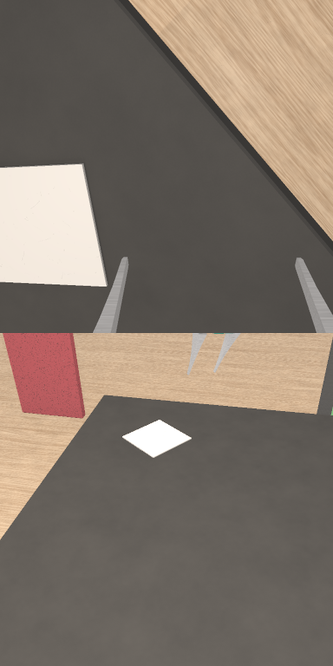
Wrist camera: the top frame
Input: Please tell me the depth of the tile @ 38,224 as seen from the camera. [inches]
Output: 10.7 inches
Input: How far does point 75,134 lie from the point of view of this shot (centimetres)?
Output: 24.1 centimetres
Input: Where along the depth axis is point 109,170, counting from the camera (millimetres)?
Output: 243 millimetres
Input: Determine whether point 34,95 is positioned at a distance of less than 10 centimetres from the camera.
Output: no
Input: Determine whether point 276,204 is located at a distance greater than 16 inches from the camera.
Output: no
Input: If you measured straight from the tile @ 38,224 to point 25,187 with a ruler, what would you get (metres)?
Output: 0.031 metres
